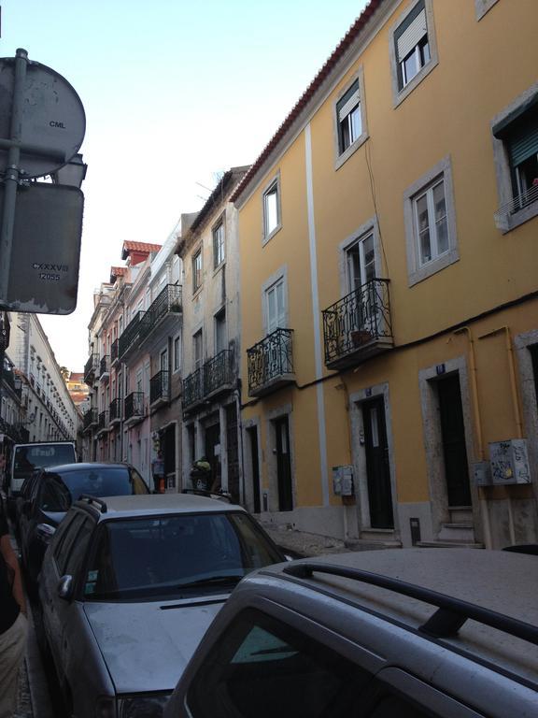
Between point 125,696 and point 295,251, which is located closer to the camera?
point 125,696

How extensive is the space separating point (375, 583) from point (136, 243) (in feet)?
122

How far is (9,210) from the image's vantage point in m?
2.81

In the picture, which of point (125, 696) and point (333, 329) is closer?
point (125, 696)

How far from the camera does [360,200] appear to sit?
12.2 m

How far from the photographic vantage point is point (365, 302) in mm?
11508

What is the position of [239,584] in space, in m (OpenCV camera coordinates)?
(-0.10, 0.76, 2.13)

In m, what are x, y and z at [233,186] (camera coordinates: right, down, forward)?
(-1.08, -5.30, 19.38)

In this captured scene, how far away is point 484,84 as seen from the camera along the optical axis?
30.1 ft

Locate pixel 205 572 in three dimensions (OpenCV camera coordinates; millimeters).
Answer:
(-417, 1413, 4168)

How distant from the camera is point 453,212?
962 cm

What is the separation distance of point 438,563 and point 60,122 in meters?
2.60

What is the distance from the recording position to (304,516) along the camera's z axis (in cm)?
1369

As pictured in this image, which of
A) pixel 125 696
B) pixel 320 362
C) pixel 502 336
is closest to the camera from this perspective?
pixel 125 696

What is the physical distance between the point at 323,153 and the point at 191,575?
11.4m

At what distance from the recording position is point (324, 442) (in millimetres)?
13195

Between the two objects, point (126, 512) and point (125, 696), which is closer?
point (125, 696)

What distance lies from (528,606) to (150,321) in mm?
24864

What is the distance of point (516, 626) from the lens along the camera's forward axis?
1.13 meters

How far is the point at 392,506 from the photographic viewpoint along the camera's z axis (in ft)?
36.1

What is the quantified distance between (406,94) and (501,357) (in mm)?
5177

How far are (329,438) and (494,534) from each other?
16.3ft

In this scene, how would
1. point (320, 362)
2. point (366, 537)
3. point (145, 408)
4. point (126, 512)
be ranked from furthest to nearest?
1. point (145, 408)
2. point (320, 362)
3. point (366, 537)
4. point (126, 512)
